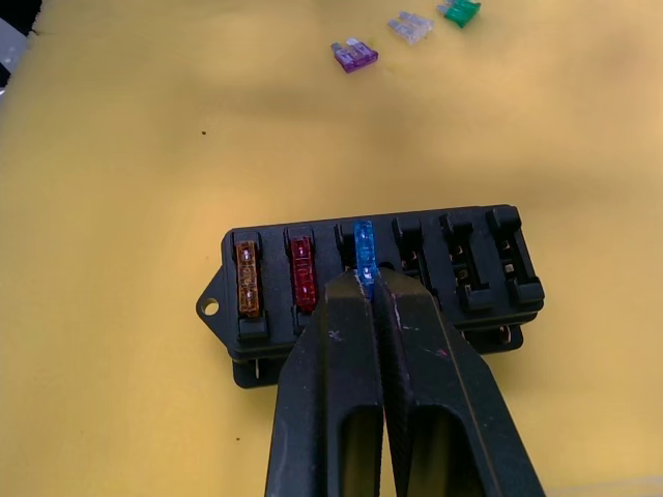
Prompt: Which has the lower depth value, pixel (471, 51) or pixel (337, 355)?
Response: Pixel (337, 355).

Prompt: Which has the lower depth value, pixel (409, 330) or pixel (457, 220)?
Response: Pixel (409, 330).

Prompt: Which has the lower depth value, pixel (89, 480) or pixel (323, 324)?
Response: Pixel (323, 324).

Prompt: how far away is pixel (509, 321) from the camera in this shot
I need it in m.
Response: 0.122 m.

